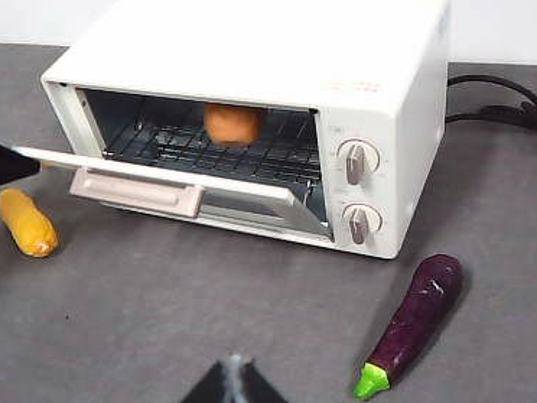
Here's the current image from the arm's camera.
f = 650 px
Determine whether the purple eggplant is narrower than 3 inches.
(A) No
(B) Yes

(B)

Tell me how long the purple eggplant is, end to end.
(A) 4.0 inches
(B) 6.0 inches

(B)

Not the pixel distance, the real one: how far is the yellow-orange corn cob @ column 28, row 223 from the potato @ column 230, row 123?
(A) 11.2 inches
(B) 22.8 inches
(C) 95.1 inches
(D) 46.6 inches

(A)

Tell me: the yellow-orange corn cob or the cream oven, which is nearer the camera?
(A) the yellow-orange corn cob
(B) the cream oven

(B)

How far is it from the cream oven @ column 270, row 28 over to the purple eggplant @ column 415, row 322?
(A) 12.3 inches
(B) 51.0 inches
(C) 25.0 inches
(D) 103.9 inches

(A)

